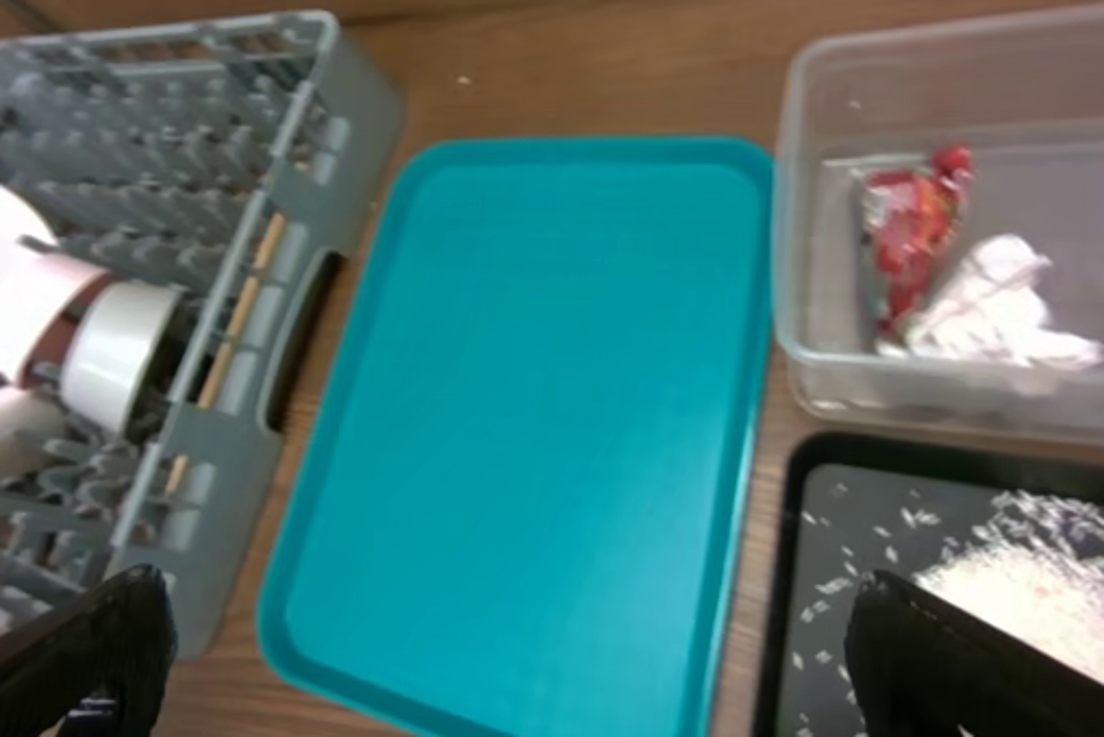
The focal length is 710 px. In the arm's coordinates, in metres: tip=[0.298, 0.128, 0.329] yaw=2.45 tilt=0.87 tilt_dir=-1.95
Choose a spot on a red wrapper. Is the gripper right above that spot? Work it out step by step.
Red wrapper: pixel (911, 198)
Where the gripper would land: (716, 624)
Gap right in the picture ~ 0.134 m
Gap up in the picture ~ 0.229 m
Picture right, in the arm's axes = (cos(yaw), sin(yaw)) = (cos(2.45), sin(2.45)) = (-0.770, 0.638)
Picture up, in the arm's axes = (-sin(yaw), cos(yaw)) = (-0.638, -0.770)
Move = gap right * picture right + gap up * picture up = 0.134 * (-0.770, 0.638) + 0.229 * (-0.638, -0.770) = (-0.249, -0.091) m
New position = tip + move = (0.298, 0.128) + (-0.249, -0.091) = (0.049, 0.037) m
Length of the move = sqrt((-0.249)**2 + (-0.091)**2) = 0.265 m
Lined up (within 0.02 m)? 0.265 >= 0.02, so no
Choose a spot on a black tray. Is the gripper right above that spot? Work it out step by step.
Black tray: pixel (944, 481)
Where the gripper would land: (716, 624)
Gap right in the picture ~ 0.123 m
Gap up in the picture ~ 0.071 m
Picture right, in the arm's axes = (cos(yaw), sin(yaw)) = (cos(2.45), sin(2.45)) = (-0.770, 0.638)
Picture up, in the arm's axes = (-sin(yaw), cos(yaw)) = (-0.638, -0.770)
Move = gap right * picture right + gap up * picture up = 0.123 * (-0.770, 0.638) + 0.071 * (-0.638, -0.770) = (-0.140, 0.024) m
New position = tip + move = (0.298, 0.128) + (-0.140, 0.024) = (0.158, 0.152) m
Length of the move = sqrt((-0.140)**2 + 0.024**2) = 0.142 m
Lined up (within 0.02 m)? 0.142 >= 0.02, so no
